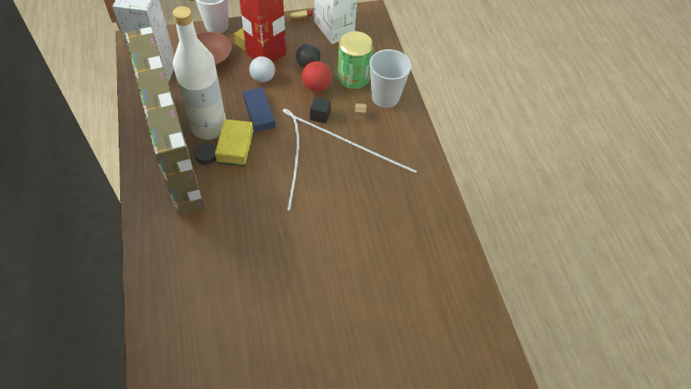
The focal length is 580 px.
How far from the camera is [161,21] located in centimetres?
121.2

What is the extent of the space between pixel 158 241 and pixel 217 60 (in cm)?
47.6

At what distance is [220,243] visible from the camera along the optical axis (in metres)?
1.09

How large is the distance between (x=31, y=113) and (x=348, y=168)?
70.7cm

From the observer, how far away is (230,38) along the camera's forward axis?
138.5 centimetres

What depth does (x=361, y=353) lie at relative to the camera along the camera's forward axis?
0.99 m

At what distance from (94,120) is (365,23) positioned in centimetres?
146.2

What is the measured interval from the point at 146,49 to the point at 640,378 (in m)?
1.82

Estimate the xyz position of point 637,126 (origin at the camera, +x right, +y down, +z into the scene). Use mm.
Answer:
(1270, -294, 2517)

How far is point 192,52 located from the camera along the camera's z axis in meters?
1.04

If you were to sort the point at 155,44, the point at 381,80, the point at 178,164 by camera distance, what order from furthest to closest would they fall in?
the point at 381,80, the point at 155,44, the point at 178,164

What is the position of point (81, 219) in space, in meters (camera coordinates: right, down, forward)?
(-0.683, 0.065, 1.495)

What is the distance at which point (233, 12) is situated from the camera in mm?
2798

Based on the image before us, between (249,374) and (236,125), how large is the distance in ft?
1.66

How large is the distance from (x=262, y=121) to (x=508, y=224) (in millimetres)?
1308

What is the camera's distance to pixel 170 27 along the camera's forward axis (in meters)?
1.40

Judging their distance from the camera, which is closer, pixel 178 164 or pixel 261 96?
pixel 178 164

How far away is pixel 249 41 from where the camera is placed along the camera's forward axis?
4.296ft

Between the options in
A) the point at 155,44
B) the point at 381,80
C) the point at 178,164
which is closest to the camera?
the point at 178,164

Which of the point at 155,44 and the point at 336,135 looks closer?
the point at 155,44

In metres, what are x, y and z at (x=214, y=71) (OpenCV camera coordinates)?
(-0.248, -0.232, 1.091)

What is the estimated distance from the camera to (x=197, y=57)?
3.436ft

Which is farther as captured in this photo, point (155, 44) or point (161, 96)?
point (155, 44)
